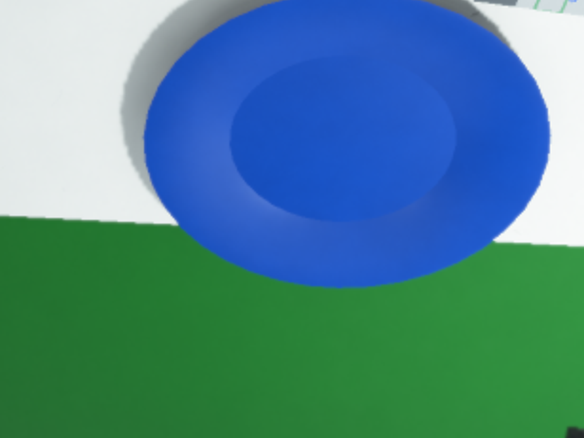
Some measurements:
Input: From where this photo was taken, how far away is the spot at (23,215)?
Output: about 535 mm
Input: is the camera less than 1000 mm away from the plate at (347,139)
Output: yes
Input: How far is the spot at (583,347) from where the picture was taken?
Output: about 608 mm
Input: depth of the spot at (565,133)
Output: about 480 mm
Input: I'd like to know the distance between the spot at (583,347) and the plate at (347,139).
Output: about 231 mm
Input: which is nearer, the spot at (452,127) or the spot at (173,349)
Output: the spot at (452,127)
